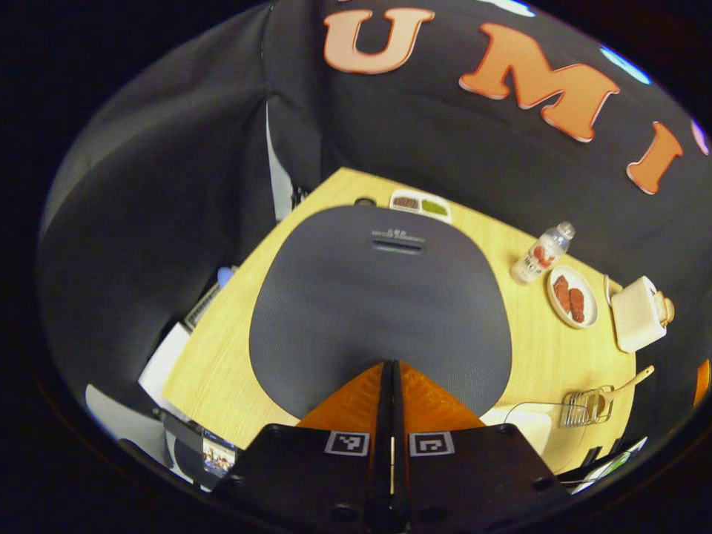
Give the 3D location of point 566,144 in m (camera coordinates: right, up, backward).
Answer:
(0.474, 0.338, -0.312)

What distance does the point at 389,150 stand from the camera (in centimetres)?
61.9

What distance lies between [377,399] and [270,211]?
46.67 inches

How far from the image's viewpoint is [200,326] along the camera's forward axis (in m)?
0.361

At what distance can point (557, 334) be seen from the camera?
36.7 cm

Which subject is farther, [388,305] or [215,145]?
[215,145]

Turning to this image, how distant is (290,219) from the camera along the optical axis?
1.807 feet

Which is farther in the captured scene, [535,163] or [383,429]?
[535,163]

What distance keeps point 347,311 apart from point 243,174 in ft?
2.897

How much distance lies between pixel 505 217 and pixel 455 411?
69.0 cm

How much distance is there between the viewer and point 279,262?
197 mm

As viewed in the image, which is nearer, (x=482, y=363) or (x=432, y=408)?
(x=432, y=408)

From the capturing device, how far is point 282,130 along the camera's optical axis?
740 mm

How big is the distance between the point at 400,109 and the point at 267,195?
75.8cm

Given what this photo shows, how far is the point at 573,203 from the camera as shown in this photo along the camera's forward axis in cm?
41.7

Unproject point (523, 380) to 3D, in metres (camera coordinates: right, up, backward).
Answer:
(0.305, -0.244, -0.313)

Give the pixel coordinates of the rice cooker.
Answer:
(380,296)

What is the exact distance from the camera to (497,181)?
20.12 inches
